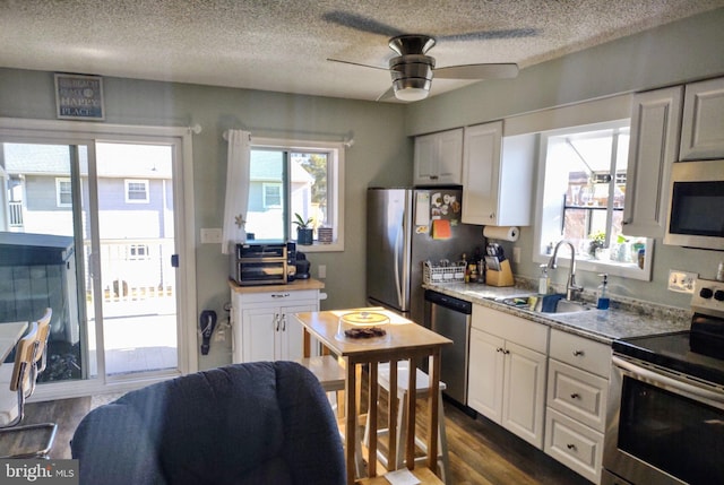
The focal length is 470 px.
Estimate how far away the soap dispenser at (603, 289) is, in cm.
283.0
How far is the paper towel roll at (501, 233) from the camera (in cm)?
352.2
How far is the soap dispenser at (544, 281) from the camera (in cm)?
318.9
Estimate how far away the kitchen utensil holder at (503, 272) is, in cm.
354.1
